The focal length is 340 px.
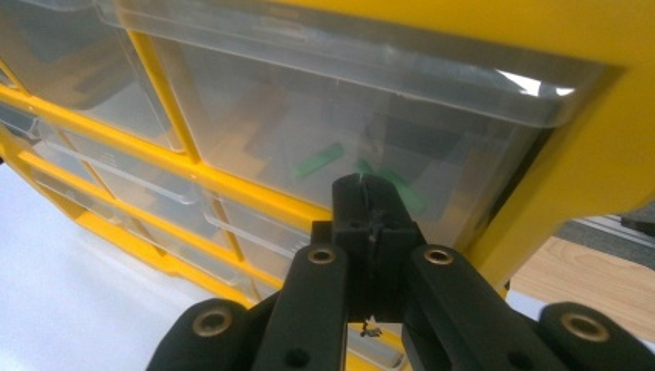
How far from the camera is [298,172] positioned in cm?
11.3

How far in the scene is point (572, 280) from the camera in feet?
1.16

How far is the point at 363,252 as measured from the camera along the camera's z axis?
8.1cm

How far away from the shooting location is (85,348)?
1.004 feet

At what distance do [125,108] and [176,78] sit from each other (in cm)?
5.0

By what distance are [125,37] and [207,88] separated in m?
0.03

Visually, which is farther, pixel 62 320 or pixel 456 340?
pixel 62 320

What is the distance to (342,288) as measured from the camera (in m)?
0.06

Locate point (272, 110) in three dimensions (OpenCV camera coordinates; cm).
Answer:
(-1.5, -2.0, 9.0)

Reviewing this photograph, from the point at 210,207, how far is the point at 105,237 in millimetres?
254

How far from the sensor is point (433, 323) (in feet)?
0.21

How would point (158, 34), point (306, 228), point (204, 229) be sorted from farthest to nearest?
point (204, 229) > point (306, 228) > point (158, 34)

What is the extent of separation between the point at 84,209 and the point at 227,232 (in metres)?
0.28

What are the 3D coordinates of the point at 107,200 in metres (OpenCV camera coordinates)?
(-0.173, 0.012, 0.263)

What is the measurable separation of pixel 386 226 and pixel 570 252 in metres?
0.40

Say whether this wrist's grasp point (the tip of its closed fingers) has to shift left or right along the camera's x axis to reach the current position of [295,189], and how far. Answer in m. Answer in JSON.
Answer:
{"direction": "left", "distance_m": 0.021}

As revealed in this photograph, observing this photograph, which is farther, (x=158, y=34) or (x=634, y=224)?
(x=634, y=224)

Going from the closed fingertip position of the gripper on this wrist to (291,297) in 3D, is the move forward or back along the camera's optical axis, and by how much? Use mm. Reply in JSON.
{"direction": "back", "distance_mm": 51}

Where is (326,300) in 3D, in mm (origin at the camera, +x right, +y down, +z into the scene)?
(0, 21, 60)

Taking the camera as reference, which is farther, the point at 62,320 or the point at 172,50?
the point at 62,320

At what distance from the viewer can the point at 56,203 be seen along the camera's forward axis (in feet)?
1.14

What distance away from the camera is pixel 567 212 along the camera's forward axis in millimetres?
67

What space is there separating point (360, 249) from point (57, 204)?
396 millimetres

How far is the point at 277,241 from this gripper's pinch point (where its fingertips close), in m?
0.07

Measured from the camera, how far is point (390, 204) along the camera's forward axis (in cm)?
8.7

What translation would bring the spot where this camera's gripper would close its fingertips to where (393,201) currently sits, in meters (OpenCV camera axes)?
(0.009, -0.002, -0.024)

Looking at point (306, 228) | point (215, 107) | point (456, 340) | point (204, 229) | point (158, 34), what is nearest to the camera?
point (456, 340)
